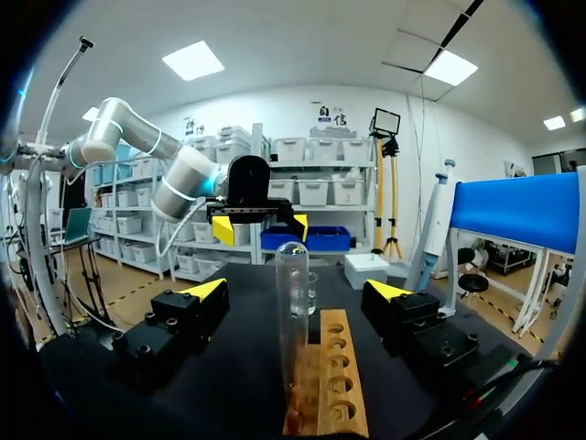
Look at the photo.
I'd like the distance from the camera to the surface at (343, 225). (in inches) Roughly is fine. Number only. 92
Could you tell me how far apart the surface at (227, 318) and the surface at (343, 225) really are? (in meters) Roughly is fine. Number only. 2.11
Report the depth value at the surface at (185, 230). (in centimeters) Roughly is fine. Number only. 194
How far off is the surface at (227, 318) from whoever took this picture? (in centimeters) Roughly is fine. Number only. 34
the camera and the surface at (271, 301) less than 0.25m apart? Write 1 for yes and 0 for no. 0
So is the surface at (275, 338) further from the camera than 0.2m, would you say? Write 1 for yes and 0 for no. 1
